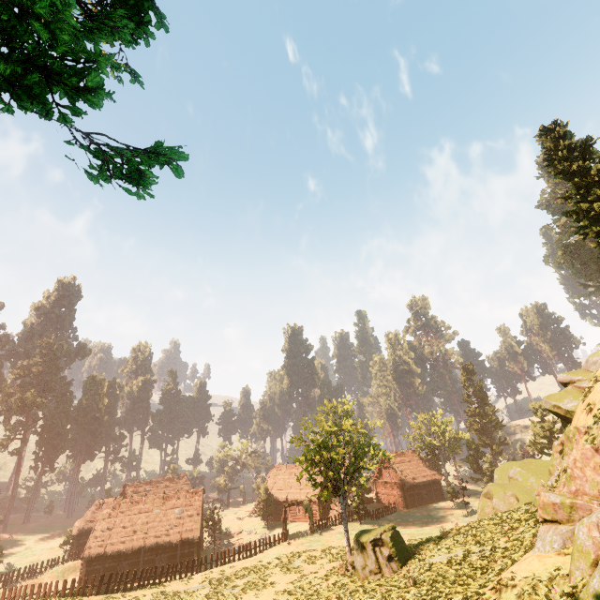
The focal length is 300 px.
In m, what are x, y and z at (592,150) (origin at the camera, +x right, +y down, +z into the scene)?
(20.03, -10.23, 20.52)

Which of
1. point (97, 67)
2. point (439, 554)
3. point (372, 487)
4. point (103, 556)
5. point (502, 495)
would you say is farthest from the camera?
point (372, 487)

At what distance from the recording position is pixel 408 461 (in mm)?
54469

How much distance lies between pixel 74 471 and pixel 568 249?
119m

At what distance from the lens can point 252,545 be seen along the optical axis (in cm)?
4244

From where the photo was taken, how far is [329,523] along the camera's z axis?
128 feet

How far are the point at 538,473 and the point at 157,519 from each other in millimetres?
42024

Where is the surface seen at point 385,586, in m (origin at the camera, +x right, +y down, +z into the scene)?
(4.88, 16.30, 17.08)

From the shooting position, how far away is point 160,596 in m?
24.1

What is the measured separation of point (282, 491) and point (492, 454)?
133ft

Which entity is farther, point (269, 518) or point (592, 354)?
point (269, 518)

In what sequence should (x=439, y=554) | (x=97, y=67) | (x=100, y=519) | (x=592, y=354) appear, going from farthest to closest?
(x=100, y=519)
(x=592, y=354)
(x=439, y=554)
(x=97, y=67)

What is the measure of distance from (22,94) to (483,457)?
63.0 m

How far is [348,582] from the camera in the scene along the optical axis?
19.4 meters

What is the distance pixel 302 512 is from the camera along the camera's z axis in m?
47.8

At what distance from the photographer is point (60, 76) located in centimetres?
402

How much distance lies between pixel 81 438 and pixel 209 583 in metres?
63.2

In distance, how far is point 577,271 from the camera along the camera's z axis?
63719 millimetres

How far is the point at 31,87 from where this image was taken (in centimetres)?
384

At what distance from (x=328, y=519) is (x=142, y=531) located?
2284 centimetres

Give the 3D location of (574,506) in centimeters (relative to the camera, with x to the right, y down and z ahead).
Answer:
(979, 738, 1071)

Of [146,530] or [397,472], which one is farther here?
[397,472]

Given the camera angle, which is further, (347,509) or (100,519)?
(347,509)
